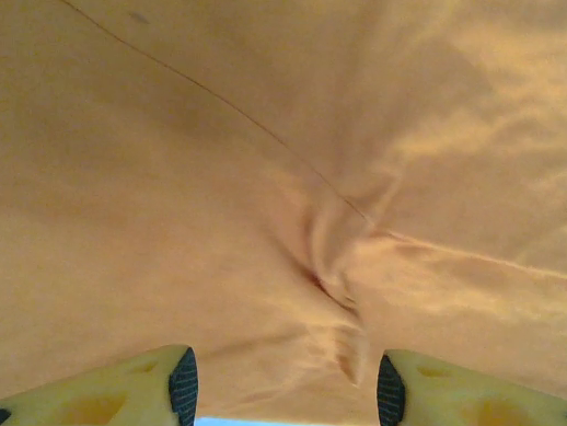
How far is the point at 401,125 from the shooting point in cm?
17.0

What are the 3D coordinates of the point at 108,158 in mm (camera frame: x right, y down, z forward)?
(-58, -18, 143)

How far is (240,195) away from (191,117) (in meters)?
0.033

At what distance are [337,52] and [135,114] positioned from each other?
0.243 feet

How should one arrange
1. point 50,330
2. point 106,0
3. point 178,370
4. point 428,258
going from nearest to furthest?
1. point 178,370
2. point 106,0
3. point 50,330
4. point 428,258

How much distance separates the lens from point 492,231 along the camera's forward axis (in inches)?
7.72

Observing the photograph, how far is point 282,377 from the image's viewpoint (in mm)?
186

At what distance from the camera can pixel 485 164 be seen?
7.28 inches

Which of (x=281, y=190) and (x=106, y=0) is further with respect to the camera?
(x=281, y=190)

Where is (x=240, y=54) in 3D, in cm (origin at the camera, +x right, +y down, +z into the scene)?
(-1.5, -5.4, 14.6)

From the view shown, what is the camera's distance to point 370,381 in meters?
0.200

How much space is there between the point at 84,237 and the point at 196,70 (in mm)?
69

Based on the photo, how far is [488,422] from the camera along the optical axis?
0.073 meters

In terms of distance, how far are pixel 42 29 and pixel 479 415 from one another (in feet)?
0.491

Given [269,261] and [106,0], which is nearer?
[106,0]

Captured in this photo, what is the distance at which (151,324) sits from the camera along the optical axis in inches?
6.44

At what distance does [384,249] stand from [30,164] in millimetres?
136

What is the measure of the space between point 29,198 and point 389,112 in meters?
0.132

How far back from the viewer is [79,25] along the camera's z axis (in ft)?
0.428

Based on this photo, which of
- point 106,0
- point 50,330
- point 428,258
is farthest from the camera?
point 428,258

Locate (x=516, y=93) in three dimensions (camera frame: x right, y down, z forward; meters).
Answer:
(0.098, -0.050, 0.179)

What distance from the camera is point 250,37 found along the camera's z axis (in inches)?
5.71

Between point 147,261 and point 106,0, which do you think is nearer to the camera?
point 106,0
